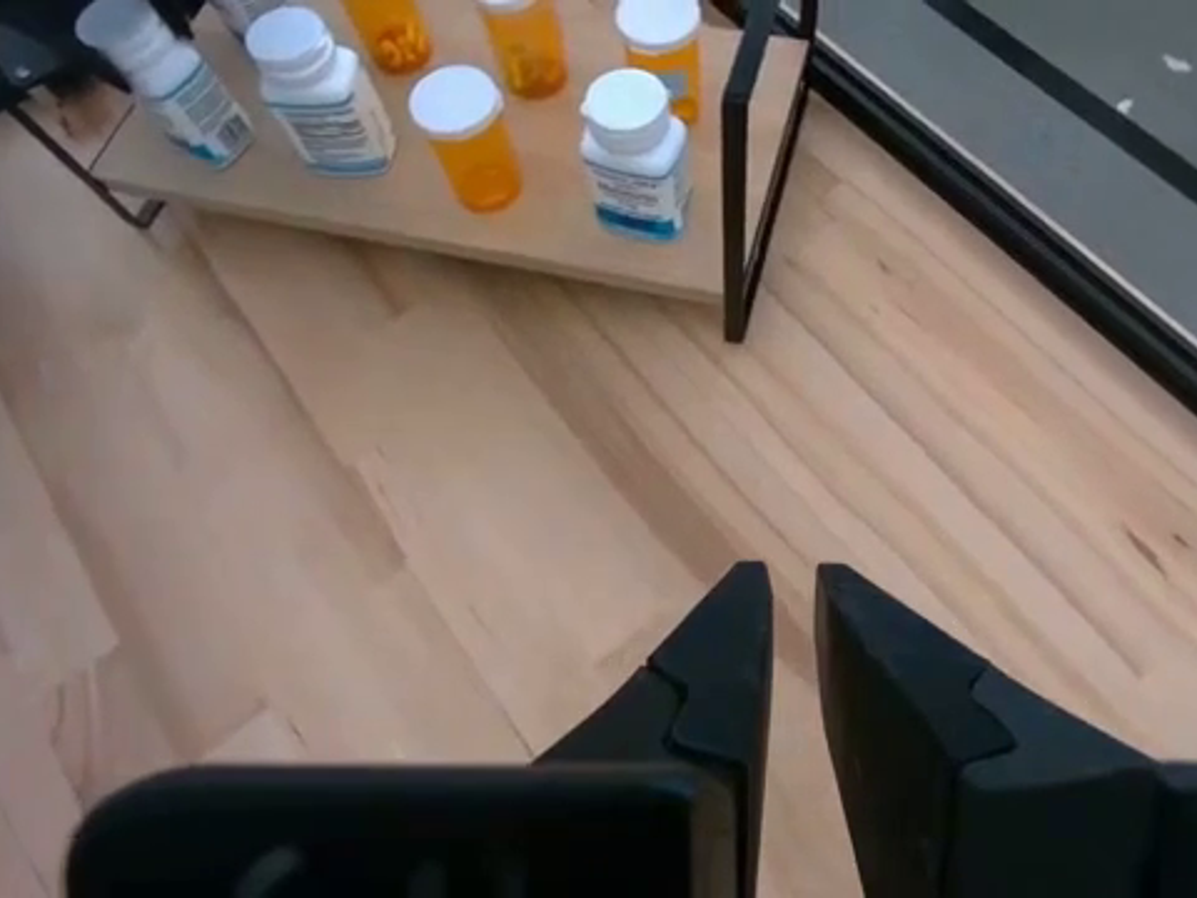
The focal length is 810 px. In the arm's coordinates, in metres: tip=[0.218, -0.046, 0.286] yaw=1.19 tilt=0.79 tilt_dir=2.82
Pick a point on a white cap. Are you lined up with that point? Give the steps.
White cap: at (455, 101)
Going straight down, the gripper lands at: (780, 757)
Gap right in the picture ≈ -0.158 m
Gap up in the picture ≈ 0.302 m
Picture right, in the arm's axes = (cos(yaw), sin(yaw)) = (cos(1.19), sin(1.19)) = (0.372, 0.928)
Picture up, in the arm's axes = (-sin(yaw), cos(yaw)) = (-0.928, 0.372)
Move = gap right × picture right + gap up × picture up = -0.158 × (0.372, 0.928) + 0.302 × (-0.928, 0.372) = (-0.339, -0.034) m
Goal = tip + move = (0.218, -0.046) + (-0.339, -0.034) = (-0.121, -0.080) m
Distance to move = √((-0.339)² + (-0.034)²) = 0.341 m
Lined up (within 0.02 m)? 0.341 ≥ 0.02, so no
